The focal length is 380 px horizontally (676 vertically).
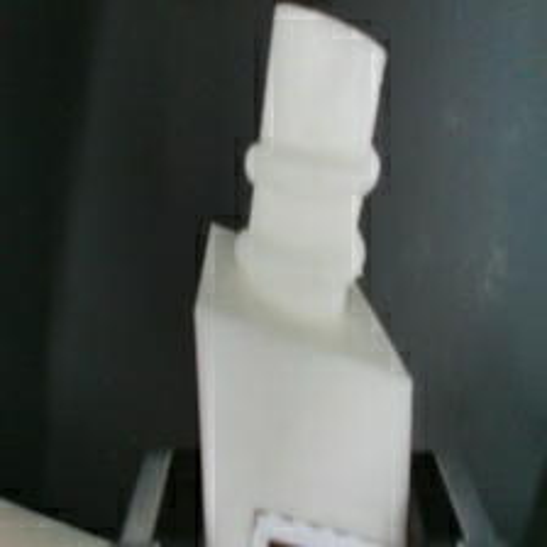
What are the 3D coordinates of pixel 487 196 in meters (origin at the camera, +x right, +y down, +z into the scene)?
(0.081, -0.016, 0.150)

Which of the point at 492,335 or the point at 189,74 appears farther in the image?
the point at 492,335

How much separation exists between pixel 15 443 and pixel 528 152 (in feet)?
0.674

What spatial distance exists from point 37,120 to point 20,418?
2.49 inches

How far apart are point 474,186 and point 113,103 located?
0.134 m

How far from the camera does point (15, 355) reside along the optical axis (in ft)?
0.467

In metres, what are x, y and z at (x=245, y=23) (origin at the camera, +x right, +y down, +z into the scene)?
(-0.011, -0.048, 0.135)

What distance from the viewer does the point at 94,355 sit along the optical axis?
14.5 cm

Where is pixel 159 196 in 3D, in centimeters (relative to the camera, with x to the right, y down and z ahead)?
(-4.3, -1.5, 14.0)

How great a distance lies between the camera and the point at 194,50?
5.31 inches

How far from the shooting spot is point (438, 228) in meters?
0.150

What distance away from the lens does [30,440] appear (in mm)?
147

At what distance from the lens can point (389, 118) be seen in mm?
143

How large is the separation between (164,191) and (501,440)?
14.8cm

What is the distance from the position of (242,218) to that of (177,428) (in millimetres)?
53

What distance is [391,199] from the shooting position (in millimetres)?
147

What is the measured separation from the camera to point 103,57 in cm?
13.3

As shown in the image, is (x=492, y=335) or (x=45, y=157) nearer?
(x=45, y=157)

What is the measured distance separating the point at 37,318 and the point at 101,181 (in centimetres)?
3.7

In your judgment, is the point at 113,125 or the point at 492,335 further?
the point at 492,335

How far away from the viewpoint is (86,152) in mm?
136
